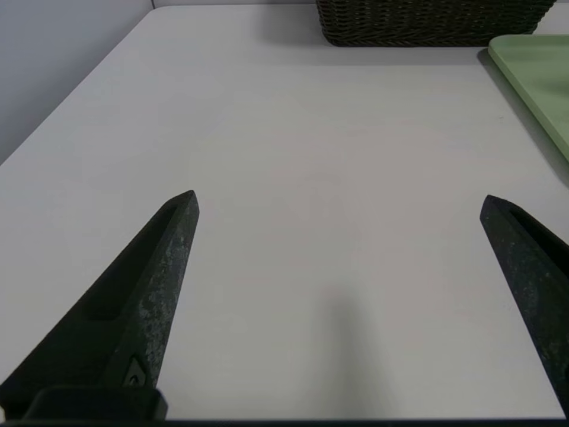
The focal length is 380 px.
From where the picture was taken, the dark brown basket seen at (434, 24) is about 40 centimeters away.
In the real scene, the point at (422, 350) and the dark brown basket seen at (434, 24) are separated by 36 centimeters, point to point.
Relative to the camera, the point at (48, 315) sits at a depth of 20 centimeters.
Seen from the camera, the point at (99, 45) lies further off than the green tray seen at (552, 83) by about 12 centimeters.
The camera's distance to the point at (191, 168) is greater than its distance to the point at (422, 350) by 11 centimeters.
